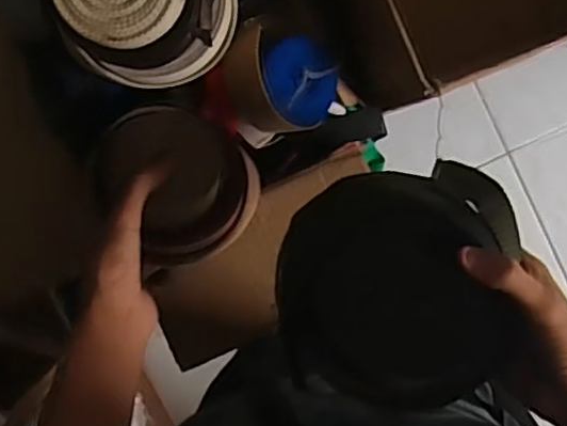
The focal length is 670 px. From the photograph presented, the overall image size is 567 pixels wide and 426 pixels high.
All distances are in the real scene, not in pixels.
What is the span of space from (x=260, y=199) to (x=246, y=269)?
0.061 m

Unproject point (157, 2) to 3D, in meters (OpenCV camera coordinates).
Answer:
(-0.073, -0.122, 0.380)

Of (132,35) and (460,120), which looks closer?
(132,35)

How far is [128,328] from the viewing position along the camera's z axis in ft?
1.351

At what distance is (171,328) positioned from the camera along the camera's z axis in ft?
1.818

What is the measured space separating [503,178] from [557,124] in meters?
0.136

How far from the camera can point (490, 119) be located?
4.176 feet

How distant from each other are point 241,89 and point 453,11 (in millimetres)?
440

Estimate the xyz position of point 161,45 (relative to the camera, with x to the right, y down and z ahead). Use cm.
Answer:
(-7.7, -10.5, 41.2)

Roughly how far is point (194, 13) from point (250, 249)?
0.738 feet

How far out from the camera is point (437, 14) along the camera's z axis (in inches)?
34.03

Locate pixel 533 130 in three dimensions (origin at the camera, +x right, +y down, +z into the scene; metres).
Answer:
(0.459, -0.153, 1.288)

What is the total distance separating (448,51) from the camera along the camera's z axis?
2.880 feet

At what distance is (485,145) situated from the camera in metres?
1.290

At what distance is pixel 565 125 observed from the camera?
4.238ft

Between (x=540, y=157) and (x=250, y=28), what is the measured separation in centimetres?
93.7

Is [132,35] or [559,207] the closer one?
[132,35]

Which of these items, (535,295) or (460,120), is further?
(460,120)

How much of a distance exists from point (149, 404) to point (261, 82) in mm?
807

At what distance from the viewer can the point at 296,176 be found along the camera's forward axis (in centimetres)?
57.1

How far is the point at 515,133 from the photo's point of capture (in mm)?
1284
